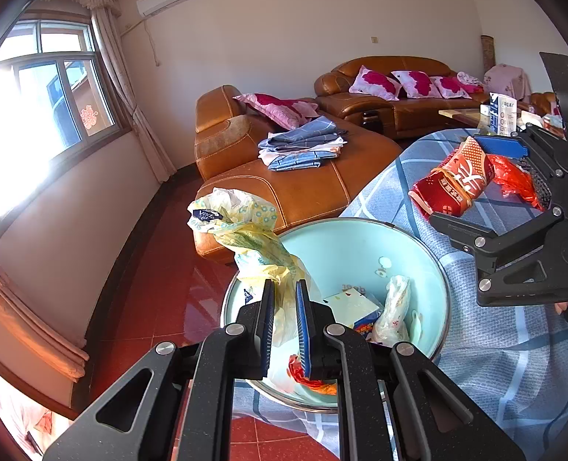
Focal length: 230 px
the crumpled yellow-and-white plastic bag depth from viewpoint (millimeters): 152
small carton (x, y): (x=357, y=305)
pixel of the brown leather sofa: (x=302, y=181)
the pale blue basin near (x=357, y=243) camera range (millimeters): 281
